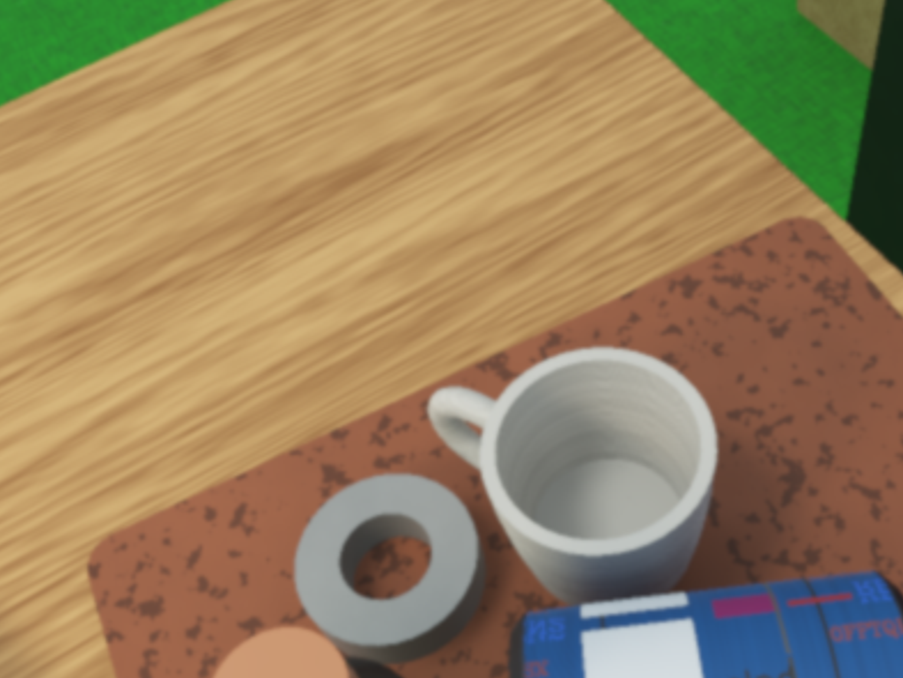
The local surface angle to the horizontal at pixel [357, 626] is 0°.
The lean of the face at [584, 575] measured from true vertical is 4°.
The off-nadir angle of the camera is 37°.
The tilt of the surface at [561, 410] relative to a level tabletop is 85°.
